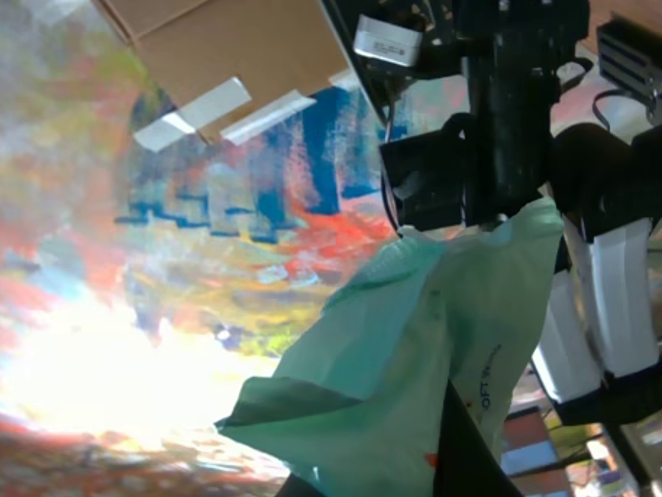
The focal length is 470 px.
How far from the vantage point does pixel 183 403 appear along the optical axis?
1.465 meters

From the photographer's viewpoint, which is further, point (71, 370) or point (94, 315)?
point (71, 370)

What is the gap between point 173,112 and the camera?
897mm

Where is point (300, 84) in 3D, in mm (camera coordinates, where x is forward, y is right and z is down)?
(884, -55, -306)

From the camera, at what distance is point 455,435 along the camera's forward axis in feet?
0.226

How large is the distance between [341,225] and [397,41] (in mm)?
832

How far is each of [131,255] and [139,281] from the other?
0.080m

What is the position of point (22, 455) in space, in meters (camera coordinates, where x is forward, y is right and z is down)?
(1.549, -0.947, 0.640)

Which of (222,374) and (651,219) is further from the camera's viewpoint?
(222,374)

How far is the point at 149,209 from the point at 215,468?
3.744ft

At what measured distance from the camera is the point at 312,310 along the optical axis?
128.9 cm

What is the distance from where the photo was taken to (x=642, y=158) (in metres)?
0.334

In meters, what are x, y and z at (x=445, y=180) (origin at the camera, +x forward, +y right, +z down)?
(0.329, 0.082, -0.049)

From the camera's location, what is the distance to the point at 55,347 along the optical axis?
1.256 metres

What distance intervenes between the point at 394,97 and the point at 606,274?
0.234 m

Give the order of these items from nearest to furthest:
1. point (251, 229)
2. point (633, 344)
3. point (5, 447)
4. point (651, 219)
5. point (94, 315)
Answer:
1. point (651, 219)
2. point (633, 344)
3. point (251, 229)
4. point (94, 315)
5. point (5, 447)

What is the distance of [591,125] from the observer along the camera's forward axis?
37.2 cm

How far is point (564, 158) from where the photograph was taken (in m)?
0.360

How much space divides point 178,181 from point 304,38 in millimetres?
389

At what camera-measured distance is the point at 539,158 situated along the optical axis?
12.55 inches

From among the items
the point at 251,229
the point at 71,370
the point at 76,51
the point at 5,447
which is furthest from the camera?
the point at 5,447

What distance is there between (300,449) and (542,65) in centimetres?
26.3

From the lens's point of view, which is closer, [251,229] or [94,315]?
[251,229]
